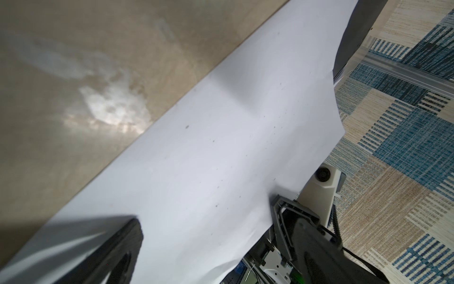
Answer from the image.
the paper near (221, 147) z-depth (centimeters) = 9.5
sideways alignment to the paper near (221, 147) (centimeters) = right 0.2
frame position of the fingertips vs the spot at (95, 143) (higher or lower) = lower
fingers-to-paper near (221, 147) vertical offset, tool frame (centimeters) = up 4.0
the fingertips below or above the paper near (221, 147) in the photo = below
